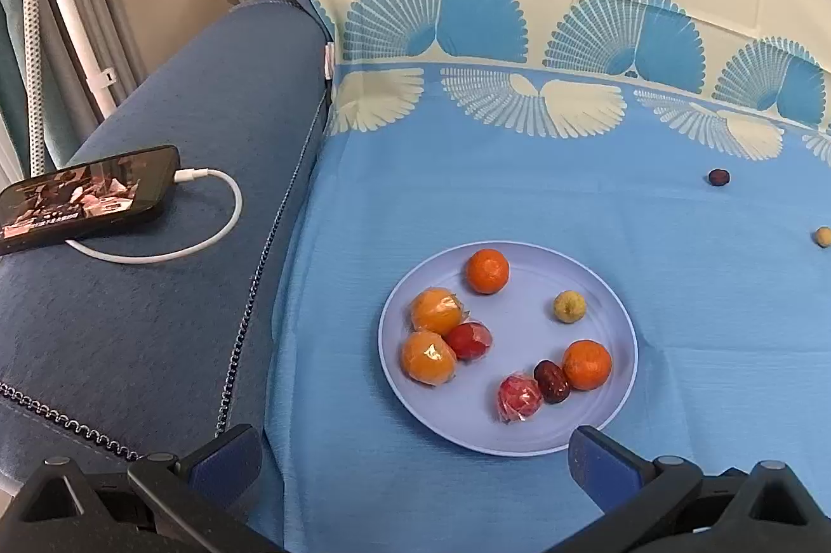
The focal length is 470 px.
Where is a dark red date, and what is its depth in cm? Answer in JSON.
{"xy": [550, 377], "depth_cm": 33.0}
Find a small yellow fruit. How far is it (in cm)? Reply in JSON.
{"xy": [571, 307], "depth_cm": 37.0}
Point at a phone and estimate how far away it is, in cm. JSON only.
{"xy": [119, 190], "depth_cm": 25.1}
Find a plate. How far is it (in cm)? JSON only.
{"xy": [458, 411], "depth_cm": 33.4}
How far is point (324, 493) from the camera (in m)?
0.297
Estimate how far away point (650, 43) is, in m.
0.570
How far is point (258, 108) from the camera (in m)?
0.401
